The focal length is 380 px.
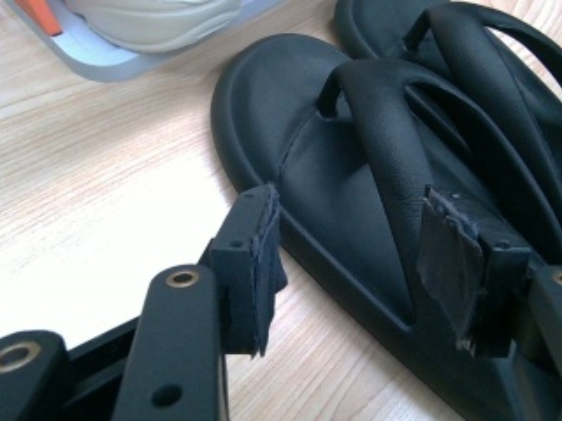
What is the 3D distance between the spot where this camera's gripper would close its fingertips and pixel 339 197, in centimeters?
8.2

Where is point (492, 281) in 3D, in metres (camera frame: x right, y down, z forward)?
(0.042, 0.014, 0.073)

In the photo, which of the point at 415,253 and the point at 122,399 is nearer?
the point at 122,399

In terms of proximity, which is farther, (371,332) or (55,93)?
(55,93)

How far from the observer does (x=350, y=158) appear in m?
0.202

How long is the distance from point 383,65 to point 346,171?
5.5cm

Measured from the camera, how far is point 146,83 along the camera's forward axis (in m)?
0.216

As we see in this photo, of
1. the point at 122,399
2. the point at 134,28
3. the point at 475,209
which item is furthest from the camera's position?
the point at 134,28

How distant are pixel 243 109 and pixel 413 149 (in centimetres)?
9.0

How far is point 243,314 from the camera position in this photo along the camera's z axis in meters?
0.080

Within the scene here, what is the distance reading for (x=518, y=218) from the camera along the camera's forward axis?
195mm

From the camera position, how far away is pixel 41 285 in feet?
0.546

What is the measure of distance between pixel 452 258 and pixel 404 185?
6.9 cm

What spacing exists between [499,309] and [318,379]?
11.6 cm

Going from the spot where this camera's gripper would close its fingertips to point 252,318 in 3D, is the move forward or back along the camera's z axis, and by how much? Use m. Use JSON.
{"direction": "back", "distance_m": 0.030}

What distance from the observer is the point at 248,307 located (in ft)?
0.261

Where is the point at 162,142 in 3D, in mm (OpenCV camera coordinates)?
(-61, -35, 203)

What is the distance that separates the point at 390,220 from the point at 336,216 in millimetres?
34

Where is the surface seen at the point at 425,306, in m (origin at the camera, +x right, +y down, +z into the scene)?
(0.060, 0.040, 0.153)

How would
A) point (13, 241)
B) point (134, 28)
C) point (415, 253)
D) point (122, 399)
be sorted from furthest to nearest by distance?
point (134, 28) → point (13, 241) → point (415, 253) → point (122, 399)

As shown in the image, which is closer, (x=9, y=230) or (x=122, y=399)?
(x=122, y=399)

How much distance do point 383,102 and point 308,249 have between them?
7.4 centimetres

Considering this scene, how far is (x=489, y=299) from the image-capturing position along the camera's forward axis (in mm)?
74

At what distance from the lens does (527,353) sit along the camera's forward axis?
67 mm

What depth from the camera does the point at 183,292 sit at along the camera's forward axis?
2.78 inches

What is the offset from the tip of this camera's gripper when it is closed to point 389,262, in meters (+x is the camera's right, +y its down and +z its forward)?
(0.032, 0.022, 0.066)

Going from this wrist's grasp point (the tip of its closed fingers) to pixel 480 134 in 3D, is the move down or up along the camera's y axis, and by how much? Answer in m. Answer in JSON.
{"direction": "up", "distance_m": 0.043}
